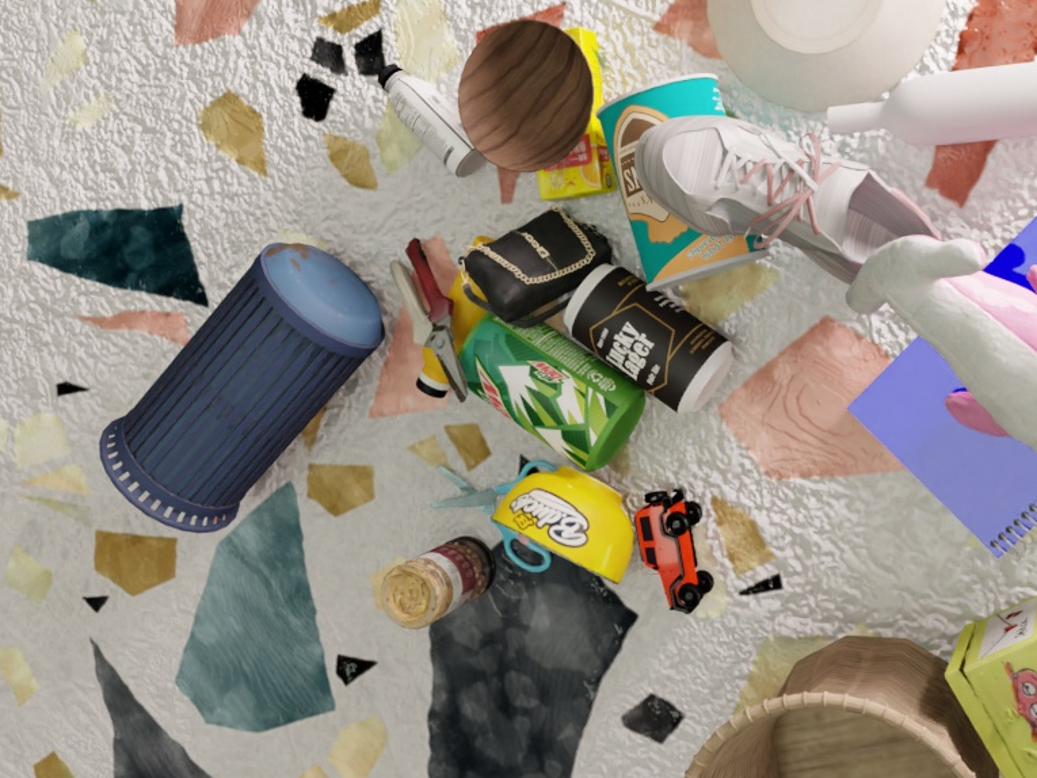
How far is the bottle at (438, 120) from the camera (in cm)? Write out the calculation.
Opposite edges: (385, 66), (480, 168)
True size ≈ 12.0 cm
Apparent size = √((480 − 385)² + (168 − 66)²) = 139 px
Focal length ≈ 1240 px
Depth = focal length × true size / apparent size = 1240 × 12.0 / 139 = 107.1 cm
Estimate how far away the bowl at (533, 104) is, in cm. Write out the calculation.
Opposite edges: (525, 18), (525, 172)
True size ≈ 12.2 cm
Apparent size = 172 − 18 = 154 px
Depth = focal length × true size / apparent size = 1240 × 12.2 / 154 = 98.2 cm
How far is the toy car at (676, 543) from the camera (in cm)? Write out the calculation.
Opposite edges: (663, 490), (684, 613)
True size ≈ 10.3 cm
Apparent size = √((684 − 663)² + (613 − 490)²) = 125 px
Depth = focal length × true size / apparent size = 1240 × 10.3 / 125 = 102.2 cm
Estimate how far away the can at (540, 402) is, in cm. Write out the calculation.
Opposite edges: (469, 331), (627, 441)
True size ≈ 15.9 cm
Apparent size = √((627 − 469)² + (441 − 331)²) = 193 px
Depth = focal length × true size / apparent size = 1240 × 15.9 / 193 = 102.2 cm
